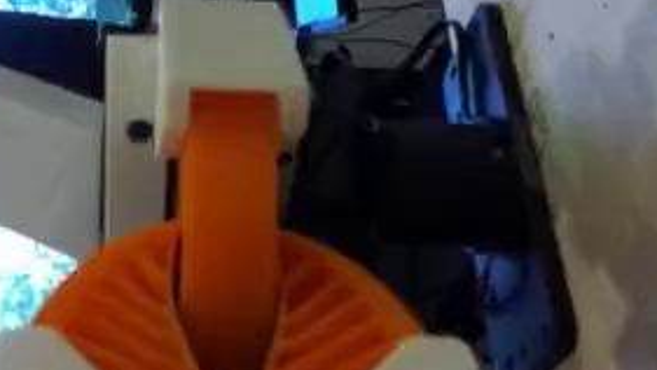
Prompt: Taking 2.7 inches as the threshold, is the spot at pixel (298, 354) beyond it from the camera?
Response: yes

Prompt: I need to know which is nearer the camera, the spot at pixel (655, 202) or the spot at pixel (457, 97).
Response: spot at pixel (655, 202)

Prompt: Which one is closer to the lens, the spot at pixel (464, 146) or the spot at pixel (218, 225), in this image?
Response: spot at pixel (218, 225)

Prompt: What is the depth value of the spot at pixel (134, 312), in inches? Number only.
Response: 5.4

